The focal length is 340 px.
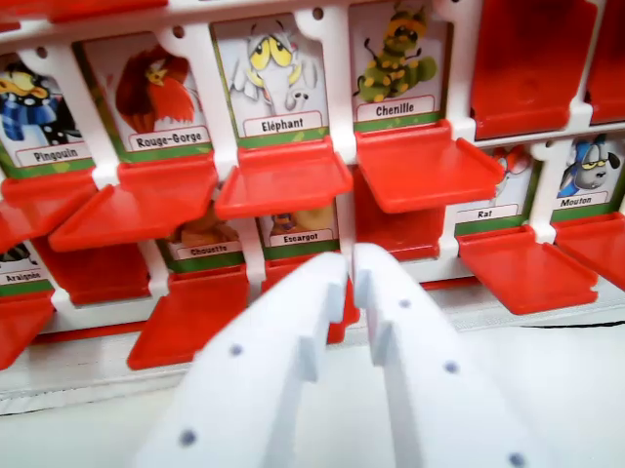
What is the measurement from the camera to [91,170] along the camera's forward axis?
9.3 centimetres

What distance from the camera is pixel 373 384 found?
14.1 cm

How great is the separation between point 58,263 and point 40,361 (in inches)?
2.01

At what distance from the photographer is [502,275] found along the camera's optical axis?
0.322 feet

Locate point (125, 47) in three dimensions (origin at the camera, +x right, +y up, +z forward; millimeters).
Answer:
(-46, 42, 82)

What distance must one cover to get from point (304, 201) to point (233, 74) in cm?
4.5

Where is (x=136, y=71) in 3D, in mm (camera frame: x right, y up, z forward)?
(-45, 38, 85)

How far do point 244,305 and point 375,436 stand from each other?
0.08m

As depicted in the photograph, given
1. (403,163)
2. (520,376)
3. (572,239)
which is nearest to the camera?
(403,163)

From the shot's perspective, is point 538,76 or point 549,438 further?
point 549,438

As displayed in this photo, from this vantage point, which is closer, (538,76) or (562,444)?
(538,76)

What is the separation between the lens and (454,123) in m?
0.09

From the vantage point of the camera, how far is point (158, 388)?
13.3cm

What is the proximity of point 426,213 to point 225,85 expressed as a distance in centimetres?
6.9

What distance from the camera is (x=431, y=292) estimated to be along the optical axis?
0.410 ft

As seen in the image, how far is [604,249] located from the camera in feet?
0.34

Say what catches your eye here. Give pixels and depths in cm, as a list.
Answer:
- Chenille caterpillar card (396, 68): 9.0 cm

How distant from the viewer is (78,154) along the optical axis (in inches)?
3.73
